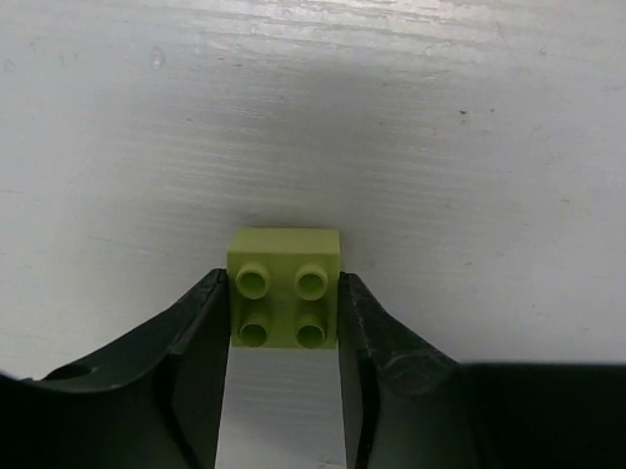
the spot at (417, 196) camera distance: 15.1 centimeters
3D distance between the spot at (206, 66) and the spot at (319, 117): 3.6 centimeters
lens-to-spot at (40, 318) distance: 17.0 centimeters
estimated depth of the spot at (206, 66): 14.1 centimeters
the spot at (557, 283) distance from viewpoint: 15.9 centimeters
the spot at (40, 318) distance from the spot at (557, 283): 17.6 centimeters
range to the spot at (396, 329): 9.7 centimeters
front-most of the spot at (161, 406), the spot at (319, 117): The spot at (161, 406)
